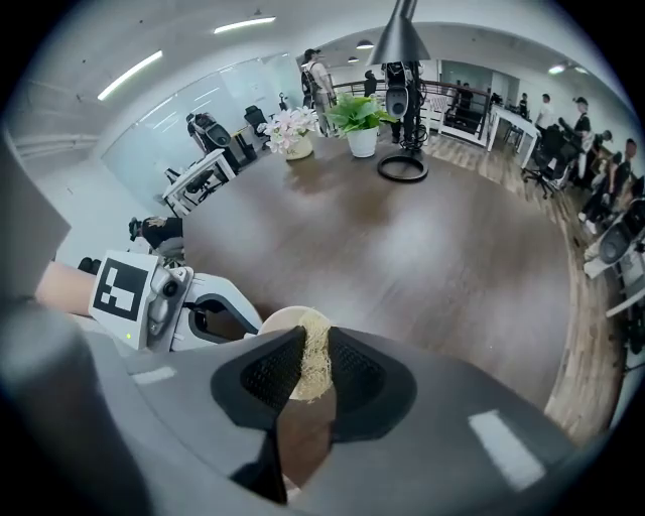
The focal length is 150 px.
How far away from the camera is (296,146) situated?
0.51 m

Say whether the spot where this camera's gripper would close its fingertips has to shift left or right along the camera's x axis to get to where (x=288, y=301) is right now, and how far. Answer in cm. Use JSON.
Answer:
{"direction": "left", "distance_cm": 4.5}

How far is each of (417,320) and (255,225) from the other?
0.40 meters

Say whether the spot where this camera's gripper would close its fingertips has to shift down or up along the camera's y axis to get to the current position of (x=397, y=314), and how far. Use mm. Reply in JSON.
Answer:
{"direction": "down", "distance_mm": 32}

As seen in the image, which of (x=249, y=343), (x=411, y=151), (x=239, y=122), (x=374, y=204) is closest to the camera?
(x=249, y=343)

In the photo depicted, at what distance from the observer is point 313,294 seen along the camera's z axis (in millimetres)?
238

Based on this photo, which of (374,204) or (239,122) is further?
(239,122)

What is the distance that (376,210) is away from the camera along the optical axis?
306 millimetres

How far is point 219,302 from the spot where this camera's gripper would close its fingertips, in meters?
0.12

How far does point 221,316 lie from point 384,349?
0.989 feet

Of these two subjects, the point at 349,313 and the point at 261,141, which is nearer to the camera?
the point at 349,313

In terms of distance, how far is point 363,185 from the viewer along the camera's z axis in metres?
0.36

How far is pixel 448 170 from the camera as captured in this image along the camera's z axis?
0.33 meters

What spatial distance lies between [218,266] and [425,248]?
1.440 feet

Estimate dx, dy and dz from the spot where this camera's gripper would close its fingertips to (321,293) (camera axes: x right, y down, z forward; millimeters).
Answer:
(9, 9, 129)

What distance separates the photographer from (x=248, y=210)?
430 mm

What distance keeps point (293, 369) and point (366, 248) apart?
0.715 feet

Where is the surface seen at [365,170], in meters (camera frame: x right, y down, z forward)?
(0.129, -0.241, 0.401)

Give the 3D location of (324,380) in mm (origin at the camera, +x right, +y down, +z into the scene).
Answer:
(2, 94, 94)

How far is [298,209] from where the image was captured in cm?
36.8

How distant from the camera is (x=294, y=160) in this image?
55.9 centimetres

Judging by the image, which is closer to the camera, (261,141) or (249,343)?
(249,343)

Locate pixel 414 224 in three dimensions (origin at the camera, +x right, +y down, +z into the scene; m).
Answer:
(0.181, -0.058, 0.264)

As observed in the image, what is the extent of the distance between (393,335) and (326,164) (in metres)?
0.51

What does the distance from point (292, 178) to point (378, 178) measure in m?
0.27

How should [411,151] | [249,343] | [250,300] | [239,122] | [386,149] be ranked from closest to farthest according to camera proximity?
[249,343], [250,300], [411,151], [386,149], [239,122]

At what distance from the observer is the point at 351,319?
204 millimetres
